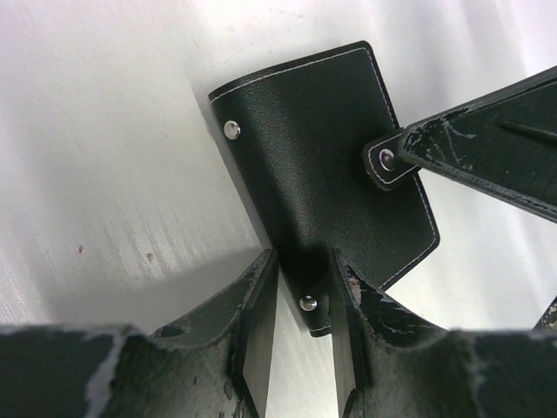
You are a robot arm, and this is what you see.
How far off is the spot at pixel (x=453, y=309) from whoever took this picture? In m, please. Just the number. 0.213
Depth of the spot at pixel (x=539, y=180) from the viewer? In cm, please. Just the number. 12.0
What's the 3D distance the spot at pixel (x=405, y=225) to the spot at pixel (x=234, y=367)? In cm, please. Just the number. 12.9
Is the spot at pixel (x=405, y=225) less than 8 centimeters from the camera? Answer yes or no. No.
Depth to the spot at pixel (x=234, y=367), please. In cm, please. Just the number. 6.4
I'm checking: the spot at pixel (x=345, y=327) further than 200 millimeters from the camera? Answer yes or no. No.
